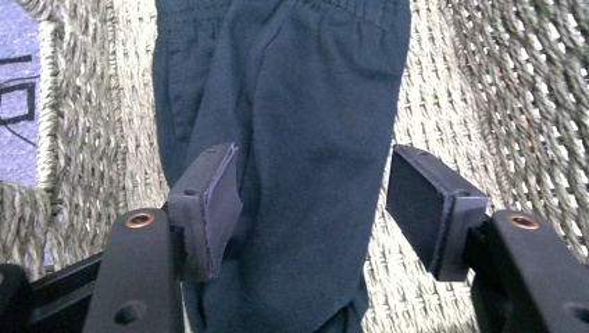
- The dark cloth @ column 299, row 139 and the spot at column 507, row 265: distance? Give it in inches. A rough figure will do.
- 4 inches
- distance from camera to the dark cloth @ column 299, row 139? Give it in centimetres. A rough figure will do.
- 14 centimetres
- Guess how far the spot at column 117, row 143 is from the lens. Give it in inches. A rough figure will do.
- 8 inches
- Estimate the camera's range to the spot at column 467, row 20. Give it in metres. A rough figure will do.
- 0.21 metres
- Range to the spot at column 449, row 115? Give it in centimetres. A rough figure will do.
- 21 centimetres
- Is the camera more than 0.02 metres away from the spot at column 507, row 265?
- yes
